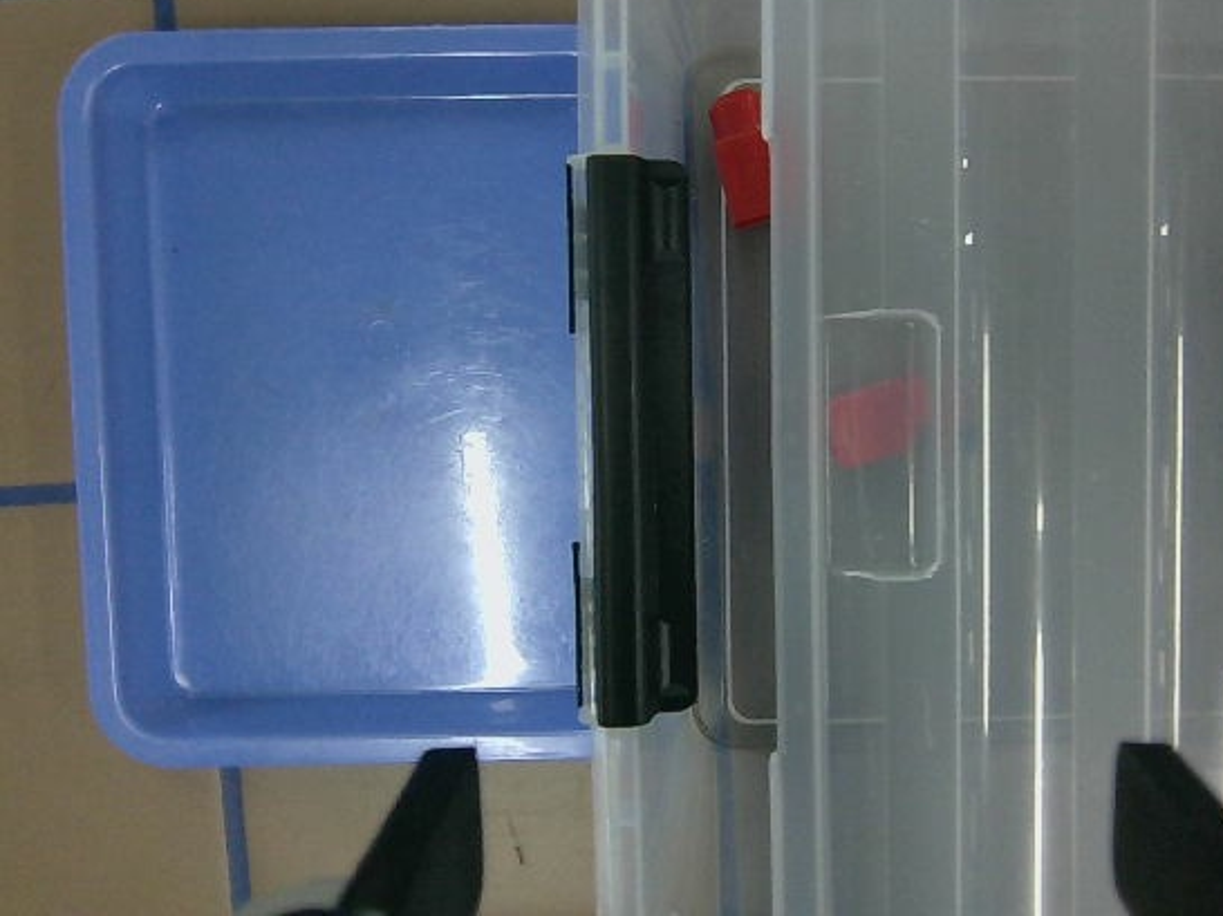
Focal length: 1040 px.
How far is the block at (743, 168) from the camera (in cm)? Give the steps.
Actual size ≈ 6.2 cm
Endpoints: (731, 87), (752, 227)
Size in pixels = √((752 − 731)² + (227 − 87)²) = 142 px
Distance from the camera = focal length × actual size ÷ size in pixels = 1040 × 6.2 ÷ 142 = 45.4 cm
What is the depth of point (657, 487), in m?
0.328
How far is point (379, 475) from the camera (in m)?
0.495
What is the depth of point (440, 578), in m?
0.498
